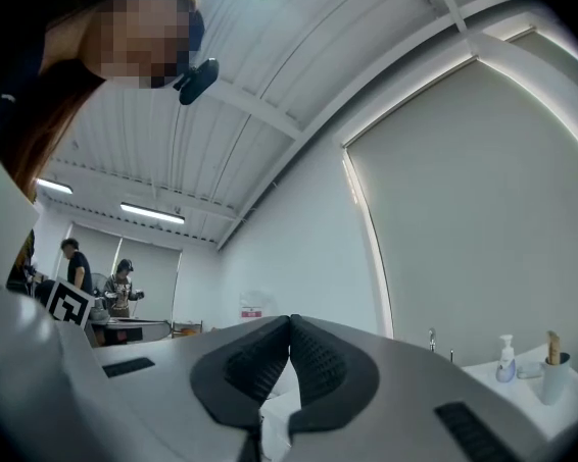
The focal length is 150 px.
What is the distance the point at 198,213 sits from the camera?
3.11 meters

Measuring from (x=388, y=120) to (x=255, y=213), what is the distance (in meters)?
2.26

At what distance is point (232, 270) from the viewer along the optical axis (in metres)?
2.99

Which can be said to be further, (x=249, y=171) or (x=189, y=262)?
(x=189, y=262)

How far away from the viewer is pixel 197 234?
12.955ft

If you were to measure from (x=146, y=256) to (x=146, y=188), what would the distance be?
94.19 inches

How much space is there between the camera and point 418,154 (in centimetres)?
83.3

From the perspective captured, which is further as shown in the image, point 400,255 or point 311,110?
point 311,110

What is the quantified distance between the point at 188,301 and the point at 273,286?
328.1 cm

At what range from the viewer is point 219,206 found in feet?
9.24

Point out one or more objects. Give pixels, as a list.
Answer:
- cup (554,377)

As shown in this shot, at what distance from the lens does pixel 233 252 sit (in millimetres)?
3264

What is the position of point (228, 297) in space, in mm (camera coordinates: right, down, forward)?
(-1240, 1346, 2858)

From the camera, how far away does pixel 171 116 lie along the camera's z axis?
1.31m

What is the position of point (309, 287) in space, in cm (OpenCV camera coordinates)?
(16.7, 44.4, 116.9)

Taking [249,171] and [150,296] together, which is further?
[150,296]

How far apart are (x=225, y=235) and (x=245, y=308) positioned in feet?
8.09

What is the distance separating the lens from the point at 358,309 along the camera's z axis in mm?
783
